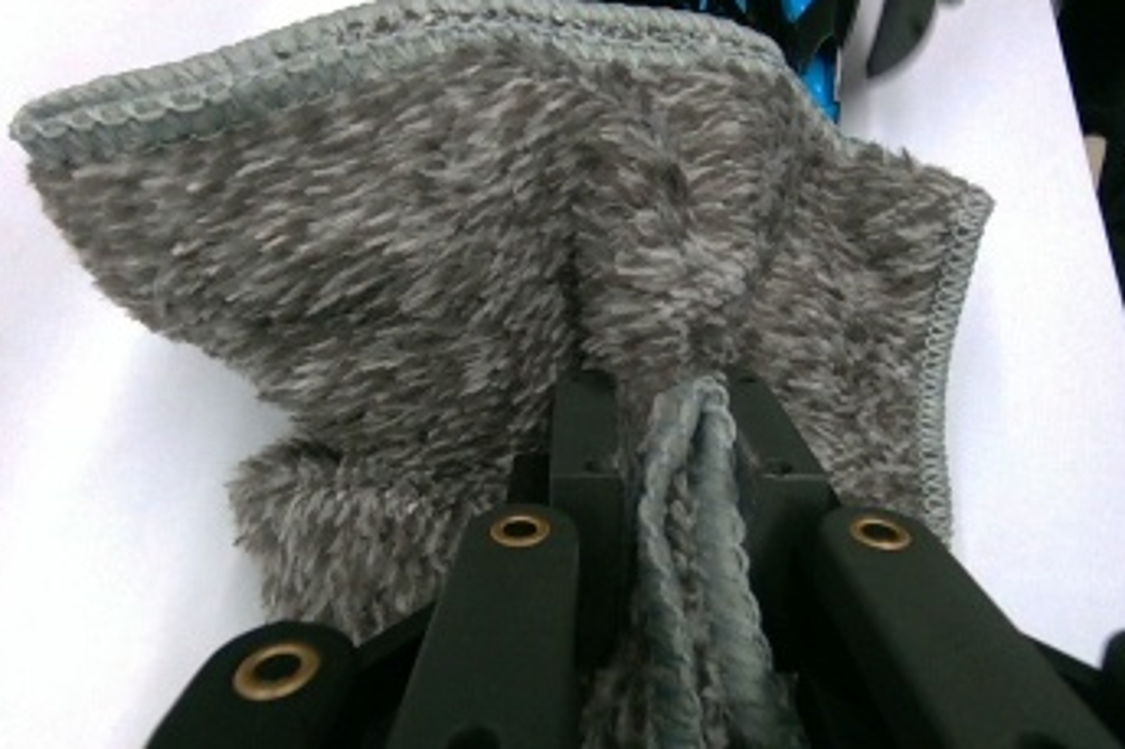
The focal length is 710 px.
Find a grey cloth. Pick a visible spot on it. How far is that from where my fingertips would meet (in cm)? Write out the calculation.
Where the fingertips would meet: at (653, 416), depth: about 11.4 cm
Grey cloth: at (554, 273), depth: about 9.7 cm
Forward = object depth - fingertip depth = 9.7 - 11.4 = -1.7 cm
Right of the fingertips: about -1.5 cm
Down from the fingertips: about -2.1 cm
Straight-line distance = sqrt(forward^2 + right^2 + down^2) = sqrt((-1.7)^2 + (-1.5)^2 + (-2.1)^2) = 3.1 cm
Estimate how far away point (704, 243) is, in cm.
9.4
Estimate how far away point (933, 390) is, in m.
0.11
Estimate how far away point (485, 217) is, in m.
0.09
